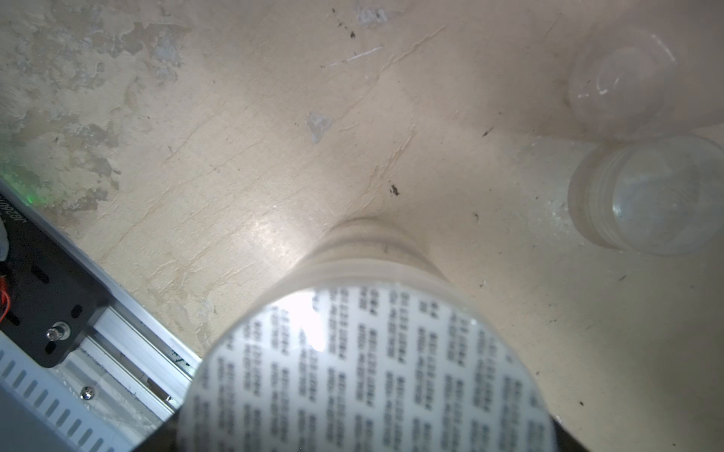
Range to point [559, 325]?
16.9 cm.

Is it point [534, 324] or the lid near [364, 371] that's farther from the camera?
Point [534, 324].

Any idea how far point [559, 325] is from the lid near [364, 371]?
17.9 cm.

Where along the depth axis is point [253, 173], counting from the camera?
17.2 cm.

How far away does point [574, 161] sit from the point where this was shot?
15.8 cm.

